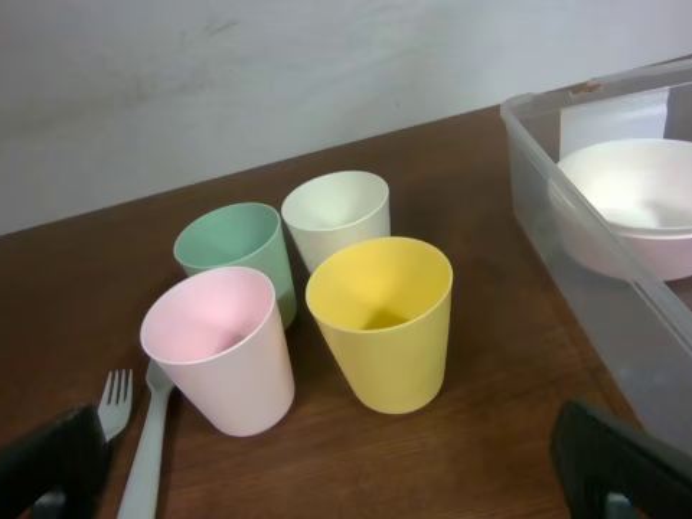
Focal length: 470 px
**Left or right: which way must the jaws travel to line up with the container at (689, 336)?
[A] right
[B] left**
[A] right

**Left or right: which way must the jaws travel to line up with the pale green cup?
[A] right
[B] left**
[B] left

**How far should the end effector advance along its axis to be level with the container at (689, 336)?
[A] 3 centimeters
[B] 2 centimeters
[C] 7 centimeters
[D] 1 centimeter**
[C] 7 centimeters

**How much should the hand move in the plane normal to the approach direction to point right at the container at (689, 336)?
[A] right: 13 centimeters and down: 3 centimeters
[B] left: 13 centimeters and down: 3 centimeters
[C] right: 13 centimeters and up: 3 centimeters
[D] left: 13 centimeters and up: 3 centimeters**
[A] right: 13 centimeters and down: 3 centimeters

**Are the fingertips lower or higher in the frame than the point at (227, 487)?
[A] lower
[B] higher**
[B] higher

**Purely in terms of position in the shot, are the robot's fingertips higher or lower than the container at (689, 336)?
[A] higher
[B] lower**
[B] lower

